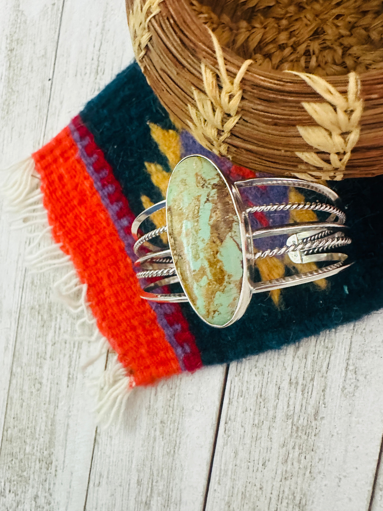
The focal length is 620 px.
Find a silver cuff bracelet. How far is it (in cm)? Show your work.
Position in the image: (230, 240)
Edge pixels: (135, 248), (343, 233)
Apparent size = √((343 - 135)² + (248 - 233)²) = 209 px
Real size ≈ 6.4 cm
Distance = focal length · real size / apparent size = 620 · 6.4 / 209 = 19.0 cm
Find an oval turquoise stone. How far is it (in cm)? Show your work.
Position in the image: (204, 238)
Edge pixels: (191, 157), (220, 324)
Apparent size = √((220 - 191)² + (324 - 157)²) = 169 px
Real size ≈ 5.1 cm
Distance = focal length · real size / apparent size = 620 · 5.1 / 169 = 18.7 cm
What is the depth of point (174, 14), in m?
0.159
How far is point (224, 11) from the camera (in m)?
0.198
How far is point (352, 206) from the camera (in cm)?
20.8
